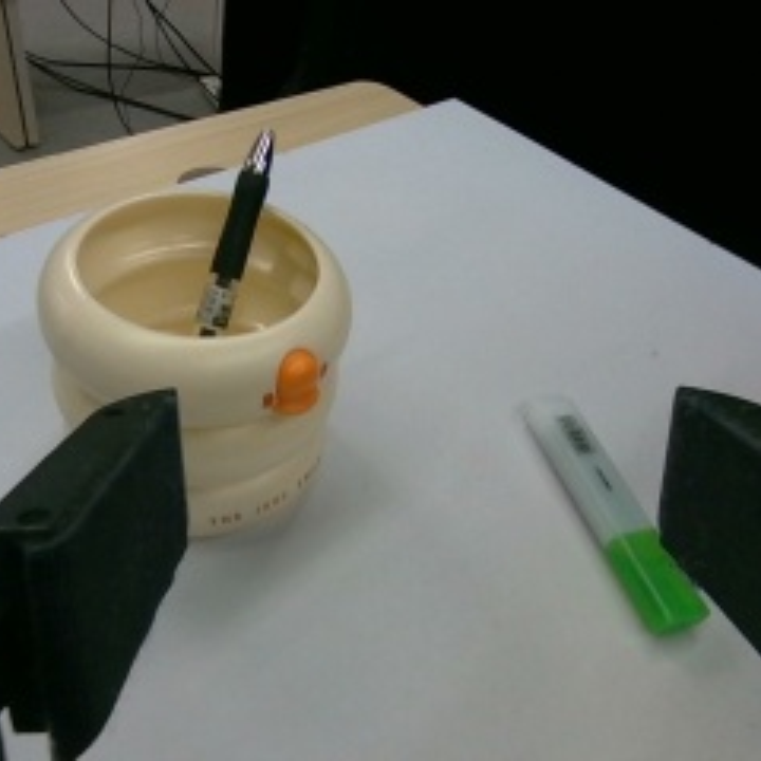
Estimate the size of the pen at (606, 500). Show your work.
True size ~ 12.2 cm
Endpoints: (544, 396), (684, 630)
Size in pixels = sqrt((684 - 544)**2 + (630 - 396)**2) = 273 px
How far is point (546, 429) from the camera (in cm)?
32.4
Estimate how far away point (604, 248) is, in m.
0.469
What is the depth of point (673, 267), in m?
0.466
